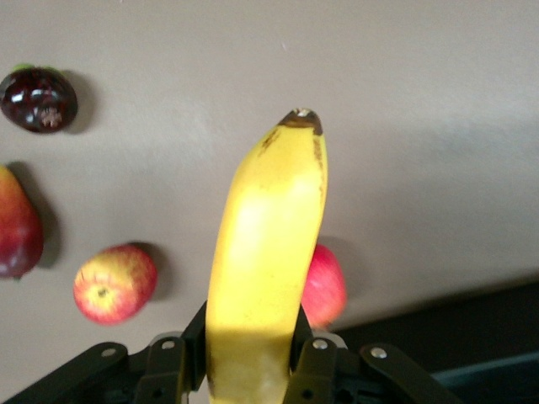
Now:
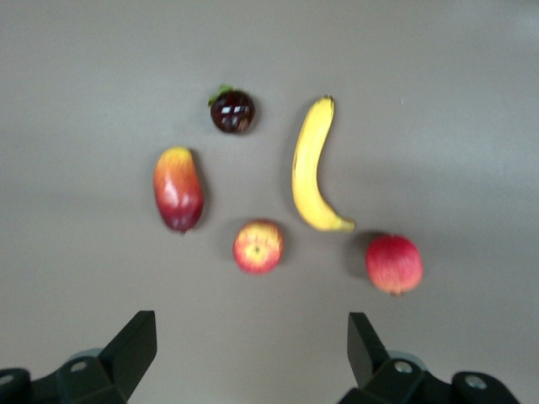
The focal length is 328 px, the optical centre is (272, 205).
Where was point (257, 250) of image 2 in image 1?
[101, 293]
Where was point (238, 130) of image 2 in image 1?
[49, 126]
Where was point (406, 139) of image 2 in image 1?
[302, 102]
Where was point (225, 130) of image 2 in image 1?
[35, 129]
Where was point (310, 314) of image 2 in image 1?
hidden
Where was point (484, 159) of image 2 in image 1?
[422, 114]
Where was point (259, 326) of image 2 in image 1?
hidden
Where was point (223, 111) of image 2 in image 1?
[14, 100]
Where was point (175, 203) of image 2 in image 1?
out of view
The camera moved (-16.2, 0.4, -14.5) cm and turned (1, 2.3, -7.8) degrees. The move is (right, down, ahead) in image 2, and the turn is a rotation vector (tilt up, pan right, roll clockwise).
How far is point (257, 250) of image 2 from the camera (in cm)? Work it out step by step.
Same point in image 1: (101, 293)
Lens distortion: small
Corrected for the turn = (101, 293) rotated by (-1, -2.3, 7.8) degrees = (72, 276)
Parallax in x = 72 - 257 = -185 px
Pixels from centre = 72 - 272 = -200 px
Depth = (focal length · move right - pixels from centre · move ahead) / parallax = (328 · (-16.2) - (-200) · (-14.5)) / (-185) = (-5313.6 - 2900) / (-185) = -8213.6 / (-185) = 44.4 cm
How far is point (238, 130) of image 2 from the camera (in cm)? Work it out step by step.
Same point in image 1: (49, 126)
Lens distortion: small
Corrected for the turn = (49, 126) rotated by (-1, -2.3, 7.8) degrees = (43, 99)
Parallax in x = 43 - 238 = -195 px
Pixels from centre = 43 - 272 = -229 px
Depth = (focal length · move right - pixels from centre · move ahead) / parallax = (328 · (-16.2) - (-229) · (-14.5)) / (-195) = (-5313.6 - 3320.5) / (-195) = -8634.1 / (-195) = 44.3 cm
